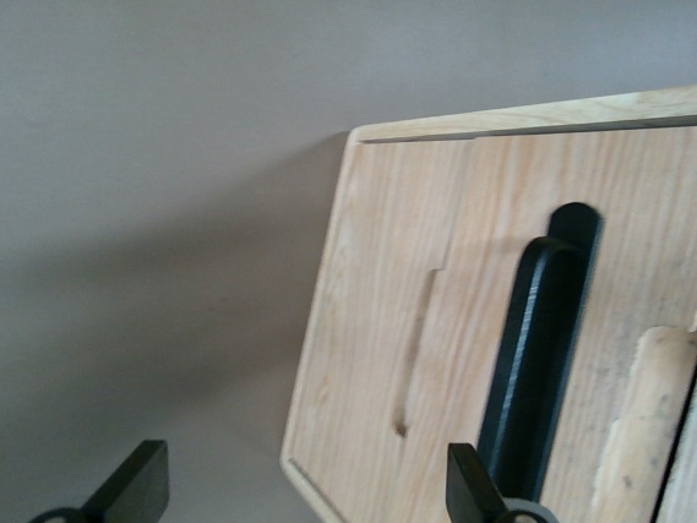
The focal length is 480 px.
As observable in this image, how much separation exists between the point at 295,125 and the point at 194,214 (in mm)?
119

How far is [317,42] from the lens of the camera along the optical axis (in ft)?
1.372

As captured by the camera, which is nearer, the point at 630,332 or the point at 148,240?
the point at 630,332

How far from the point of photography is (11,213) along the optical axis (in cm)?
31.6

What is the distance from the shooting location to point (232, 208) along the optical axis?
0.399 metres

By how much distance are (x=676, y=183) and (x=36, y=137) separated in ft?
1.229

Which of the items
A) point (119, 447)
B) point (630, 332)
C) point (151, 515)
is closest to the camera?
point (151, 515)

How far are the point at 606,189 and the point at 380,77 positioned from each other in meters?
0.280

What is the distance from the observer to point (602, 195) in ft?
0.782

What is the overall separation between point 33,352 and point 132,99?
197 mm

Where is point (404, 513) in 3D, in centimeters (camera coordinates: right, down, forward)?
(3.9, 17.4, 32.1)

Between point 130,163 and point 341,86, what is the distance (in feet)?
0.649

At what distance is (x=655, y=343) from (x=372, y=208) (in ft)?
0.777

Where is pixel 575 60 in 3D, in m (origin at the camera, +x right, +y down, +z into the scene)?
(0.289, -0.256, 0.615)

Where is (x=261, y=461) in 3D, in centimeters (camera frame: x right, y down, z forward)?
(-8.6, 19.6, 45.9)

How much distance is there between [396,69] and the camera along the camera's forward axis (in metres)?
0.467

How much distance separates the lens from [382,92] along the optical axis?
0.462 metres

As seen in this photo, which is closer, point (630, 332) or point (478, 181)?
point (630, 332)

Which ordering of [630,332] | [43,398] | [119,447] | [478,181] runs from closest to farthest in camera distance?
[630,332], [478,181], [43,398], [119,447]

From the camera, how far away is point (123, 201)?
35.3 cm

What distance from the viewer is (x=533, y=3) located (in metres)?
0.557

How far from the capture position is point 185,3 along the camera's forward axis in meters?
0.355
